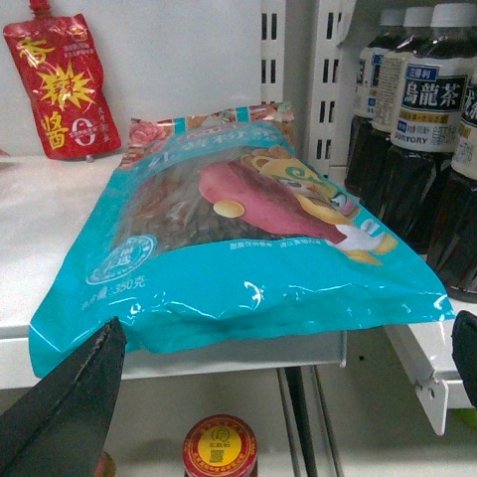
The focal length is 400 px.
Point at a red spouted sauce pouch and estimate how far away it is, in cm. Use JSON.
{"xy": [58, 83], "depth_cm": 45.3}
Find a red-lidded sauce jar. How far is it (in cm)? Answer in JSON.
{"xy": [220, 448], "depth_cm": 37.9}
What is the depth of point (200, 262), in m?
0.206
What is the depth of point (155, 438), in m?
0.495
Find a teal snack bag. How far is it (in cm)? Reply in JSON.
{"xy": [223, 269], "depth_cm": 20.2}
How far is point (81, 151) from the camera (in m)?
0.473
